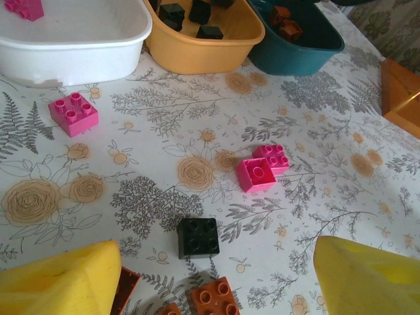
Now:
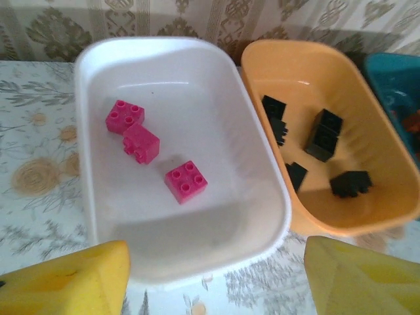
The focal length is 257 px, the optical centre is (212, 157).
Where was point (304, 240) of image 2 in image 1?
[183, 80]
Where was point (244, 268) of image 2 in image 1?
[129, 93]
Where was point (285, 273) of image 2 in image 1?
[166, 98]
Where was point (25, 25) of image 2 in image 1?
out of view
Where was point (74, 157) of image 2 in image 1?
out of view
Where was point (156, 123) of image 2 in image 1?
out of view
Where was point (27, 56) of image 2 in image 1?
out of view
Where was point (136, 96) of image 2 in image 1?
out of view
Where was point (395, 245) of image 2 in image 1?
[258, 88]
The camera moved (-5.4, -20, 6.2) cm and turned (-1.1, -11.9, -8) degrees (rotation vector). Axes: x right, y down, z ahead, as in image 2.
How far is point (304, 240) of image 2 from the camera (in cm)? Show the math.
Match in image 1: (183, 80)
Lens distortion: small
Without the rotation = (183, 80) rotated by (1.1, 11.9, 8) degrees = (248, 75)
Disparity in y = 75 - 240 = -165 px
Pixels from centre = 75 - 157 = -82 px
Depth = (focal length * move down - pixels from centre * move ahead) / disparity = (257 * (-20) - (-82) * 6.2) / (-165) = (-5140 - (-508.4)) / (-165) = -4631.6 / (-165) = 28.1 cm
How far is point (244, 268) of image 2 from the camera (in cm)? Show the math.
Match in image 1: (129, 93)
Lens distortion: small
Without the rotation = (129, 93) rotated by (1.1, 11.9, 8) degrees = (194, 83)
Disparity in y = 83 - 268 = -185 px
Pixels from centre = 83 - 157 = -74 px
Depth = (focal length * move down - pixels from centre * move ahead) / disparity = (257 * (-20) - (-74) * 6.2) / (-185) = (-5140 - (-458.8)) / (-185) = -4681.2 / (-185) = 25.3 cm
